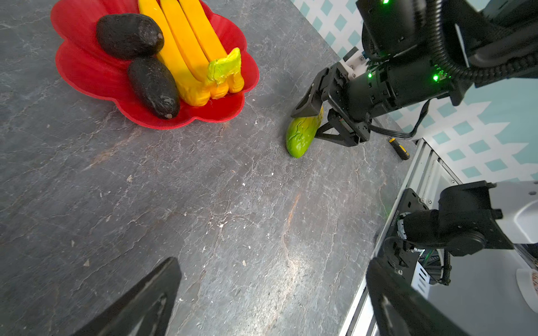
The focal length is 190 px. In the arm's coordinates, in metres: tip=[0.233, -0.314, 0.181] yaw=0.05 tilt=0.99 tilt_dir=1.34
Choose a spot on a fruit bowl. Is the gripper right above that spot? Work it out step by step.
Fruit bowl: at (87, 84)
Going straight down, the gripper lands at: (217, 267)
Gap right in the image ≈ -0.175 m
Gap up in the image ≈ 0.178 m
Image right, in the arm's axes = (cos(yaw), sin(yaw)) = (cos(0.05), sin(0.05)) = (0.999, 0.050)
Image up, in the arm's axes = (-sin(yaw), cos(yaw)) = (-0.050, 0.999)
Move = gap right * image right + gap up * image up = -0.175 * (0.999, 0.050) + 0.178 * (-0.050, 0.999) = (-0.184, 0.169) m
Target = tip + move = (0.233, -0.314) + (-0.184, 0.169) = (0.049, -0.145) m
Length of the move = sqrt((-0.184)^2 + 0.169^2) = 0.250 m
Lined up (within 0.02 m)? 0.250 >= 0.02, so no
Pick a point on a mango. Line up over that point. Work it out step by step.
Mango: at (301, 136)
Going straight down, the gripper lands at: (217, 267)
Gap right in the image ≈ 0.116 m
Gap up in the image ≈ 0.187 m
Image right, in the arm's axes = (cos(yaw), sin(yaw)) = (cos(0.05), sin(0.05)) = (0.999, 0.050)
Image up, in the arm's axes = (-sin(yaw), cos(yaw)) = (-0.050, 0.999)
Move = gap right * image right + gap up * image up = 0.116 * (0.999, 0.050) + 0.187 * (-0.050, 0.999) = (0.107, 0.193) m
Target = tip + move = (0.233, -0.314) + (0.107, 0.193) = (0.340, -0.121) m
Length of the move = sqrt(0.107^2 + 0.193^2) = 0.221 m
Lined up already (within 0.02 m)? 0.221 >= 0.02, so no
